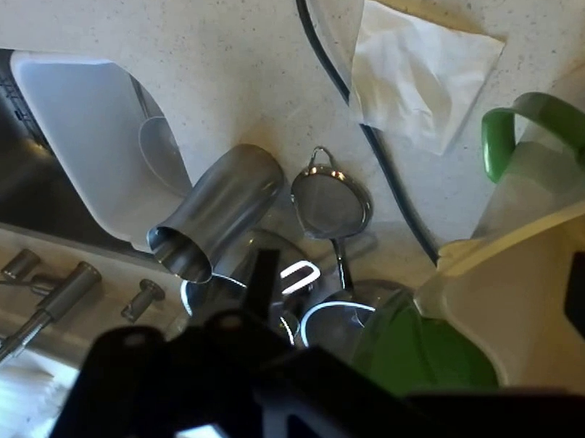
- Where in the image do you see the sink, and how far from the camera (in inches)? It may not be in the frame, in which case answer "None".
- column 0, row 158, 48.0 inches
